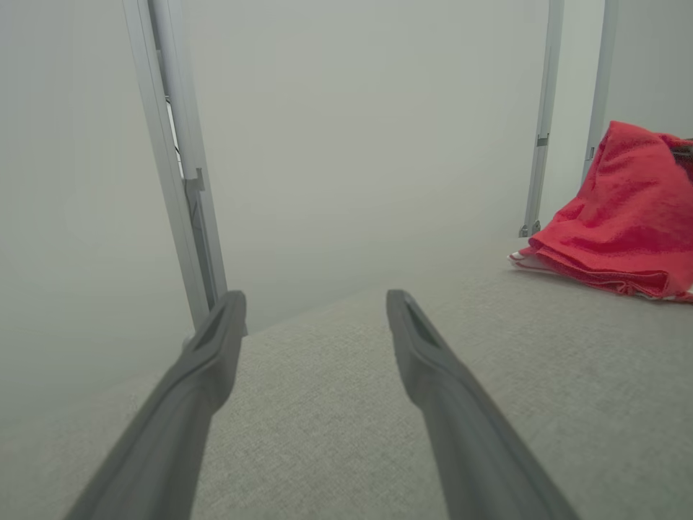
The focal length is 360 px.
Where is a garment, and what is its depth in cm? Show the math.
Position in the image: (633, 217)
Edge pixels: (625, 294), (661, 134)
Span in pixels = sqrt((661 - 625)^2 + (294 - 134)^2) = 164 px
True span ≈ 16.0 cm
Distance = focal length * true span / span in pixels = 360 * 16.0 / 164 = 35.1 cm
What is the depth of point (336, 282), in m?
0.748
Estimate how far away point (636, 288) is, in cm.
32.6
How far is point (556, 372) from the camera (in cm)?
24.3
